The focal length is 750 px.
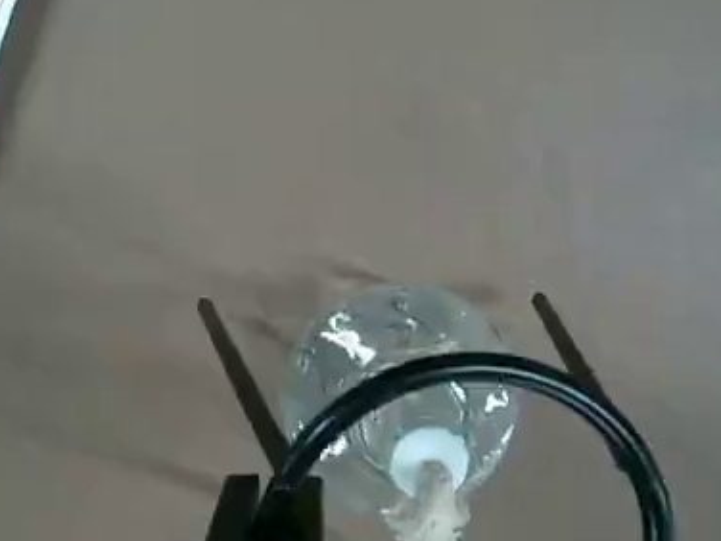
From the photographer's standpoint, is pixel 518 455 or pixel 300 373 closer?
pixel 300 373

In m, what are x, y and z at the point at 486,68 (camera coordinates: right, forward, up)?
(0.045, 0.273, 0.073)

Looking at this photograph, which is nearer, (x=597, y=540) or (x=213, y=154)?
(x=213, y=154)

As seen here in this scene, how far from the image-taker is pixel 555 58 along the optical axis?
0.903 feet

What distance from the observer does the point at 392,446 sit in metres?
0.194

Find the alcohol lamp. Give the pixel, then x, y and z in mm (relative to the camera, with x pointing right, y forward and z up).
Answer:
(403, 415), at (11, 201, -39)

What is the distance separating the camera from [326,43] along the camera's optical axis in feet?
0.876

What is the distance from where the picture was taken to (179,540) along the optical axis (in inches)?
11.28

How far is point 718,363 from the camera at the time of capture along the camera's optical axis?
29.7 centimetres

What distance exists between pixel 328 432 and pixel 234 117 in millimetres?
158

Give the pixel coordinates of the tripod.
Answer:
(466, 467)

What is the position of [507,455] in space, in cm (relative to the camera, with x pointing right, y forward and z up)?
(5.7, 29.4, -7.2)

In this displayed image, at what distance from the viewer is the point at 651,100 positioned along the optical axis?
28.0 cm

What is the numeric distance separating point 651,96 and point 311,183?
0.424 feet

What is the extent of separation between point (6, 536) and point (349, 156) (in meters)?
0.198

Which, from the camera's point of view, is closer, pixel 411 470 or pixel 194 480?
pixel 411 470

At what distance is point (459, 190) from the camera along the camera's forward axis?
27.9cm

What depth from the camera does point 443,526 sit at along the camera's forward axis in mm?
173

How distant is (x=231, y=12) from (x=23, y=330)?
140 millimetres
